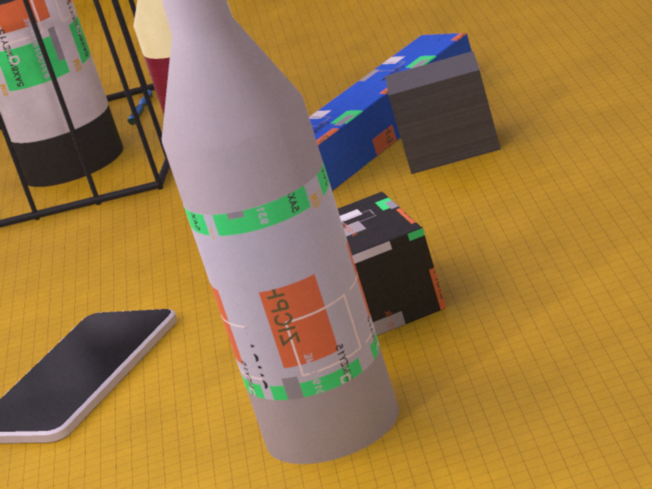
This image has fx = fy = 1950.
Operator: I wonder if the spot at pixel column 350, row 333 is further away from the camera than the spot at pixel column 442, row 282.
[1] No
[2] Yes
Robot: 1
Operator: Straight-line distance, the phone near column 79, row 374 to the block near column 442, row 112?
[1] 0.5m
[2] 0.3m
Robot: 2
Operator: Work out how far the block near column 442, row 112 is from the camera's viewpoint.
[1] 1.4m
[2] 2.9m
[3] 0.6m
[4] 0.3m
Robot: 1
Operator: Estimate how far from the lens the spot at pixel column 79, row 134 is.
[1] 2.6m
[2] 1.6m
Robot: 2
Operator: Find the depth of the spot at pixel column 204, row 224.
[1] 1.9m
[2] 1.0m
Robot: 2
